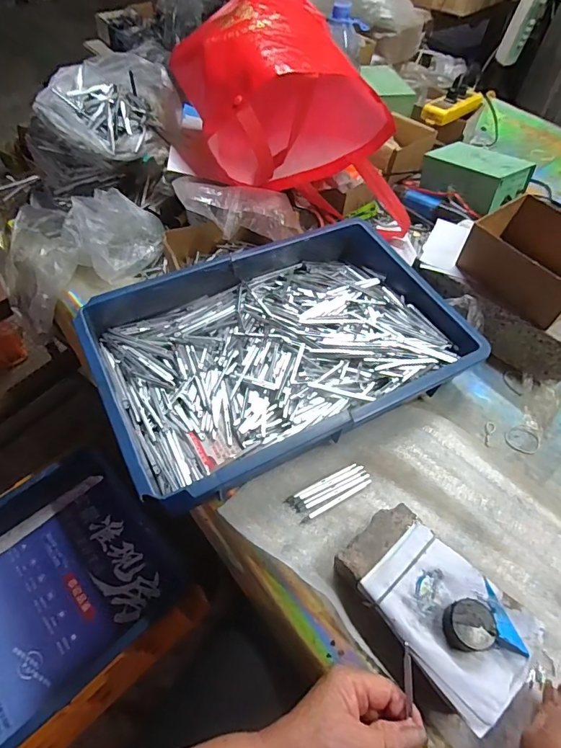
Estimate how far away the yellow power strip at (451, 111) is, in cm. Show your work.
Edge pixels: (421, 120), (482, 95)
Actual size ≈ 13.8 cm
Apparent size = √((482 - 421)² + (120 - 95)²) = 66 px
Focal length ≈ 440 px
Depth = focal length · actual size / apparent size = 440 · 13.8 / 66 = 92.0 cm
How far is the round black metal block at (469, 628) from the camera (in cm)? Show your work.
Edge pixels: (442, 625), (496, 625)
Actual size ≈ 4.7 cm
Apparent size = 496 - 442 = 54 px
Depth = focal length · actual size / apparent size = 440 · 4.7 / 54 = 38.3 cm
